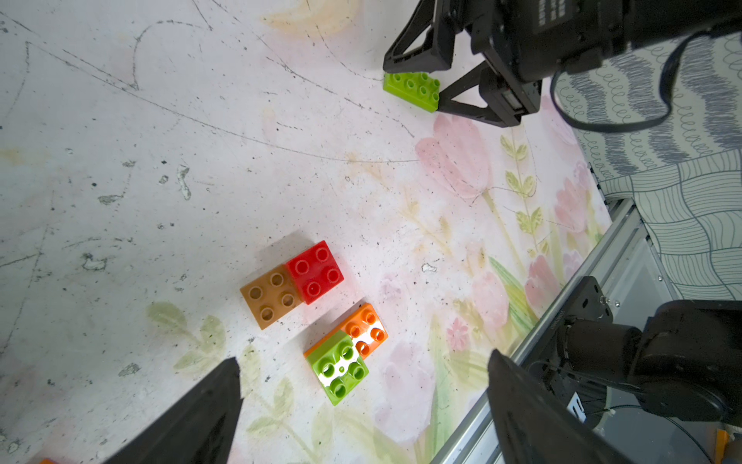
<question>Which lateral direction decreases the gripper's distance from the orange brick seen at [271, 297]?
(A) right (B) left</question>
<answer>B</answer>
<question>which way from the gripper is the red square seen at [315, 273] in the image, left or right?
(A) left (B) right</question>
<answer>A</answer>
<question>Assuming the red square seen at [315, 273] stays put, should the green square seen at [336, 361] be carried down or up in the picture to reach it?
(A) down (B) up</question>
<answer>B</answer>
